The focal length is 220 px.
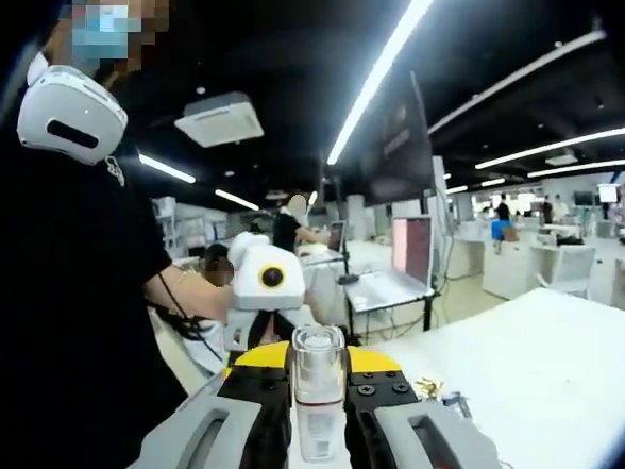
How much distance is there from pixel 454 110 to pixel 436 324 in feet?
10.199

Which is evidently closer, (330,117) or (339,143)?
(330,117)

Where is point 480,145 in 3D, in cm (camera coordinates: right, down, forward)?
(366.8, -201.8, 362.8)

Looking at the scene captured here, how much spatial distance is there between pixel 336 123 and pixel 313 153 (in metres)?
1.285

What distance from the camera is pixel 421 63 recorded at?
1.788m

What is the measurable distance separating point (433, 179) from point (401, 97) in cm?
30.7

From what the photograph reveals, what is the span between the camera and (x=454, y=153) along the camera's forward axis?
167.92 inches

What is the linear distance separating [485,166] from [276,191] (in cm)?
543.9

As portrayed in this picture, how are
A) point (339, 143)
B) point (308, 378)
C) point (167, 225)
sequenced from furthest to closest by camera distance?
point (167, 225) → point (339, 143) → point (308, 378)

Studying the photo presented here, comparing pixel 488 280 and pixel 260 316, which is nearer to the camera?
pixel 260 316

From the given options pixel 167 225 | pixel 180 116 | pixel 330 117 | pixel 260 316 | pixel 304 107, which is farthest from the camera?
pixel 167 225

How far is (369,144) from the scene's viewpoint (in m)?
0.951

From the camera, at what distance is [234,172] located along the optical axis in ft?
17.011

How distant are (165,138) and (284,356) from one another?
162.04 inches

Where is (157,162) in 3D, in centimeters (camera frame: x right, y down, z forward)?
(-303.5, -143.7, 347.6)

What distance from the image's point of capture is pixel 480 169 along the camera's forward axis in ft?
14.538

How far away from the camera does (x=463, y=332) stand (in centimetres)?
54.9

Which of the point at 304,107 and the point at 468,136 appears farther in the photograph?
the point at 468,136

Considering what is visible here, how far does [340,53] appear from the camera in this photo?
1.777 metres

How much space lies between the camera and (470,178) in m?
4.583

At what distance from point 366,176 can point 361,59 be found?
1831 mm

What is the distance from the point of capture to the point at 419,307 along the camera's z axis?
203.4 cm

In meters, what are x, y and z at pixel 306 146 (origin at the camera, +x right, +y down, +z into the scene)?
(-0.123, -1.739, 4.193)
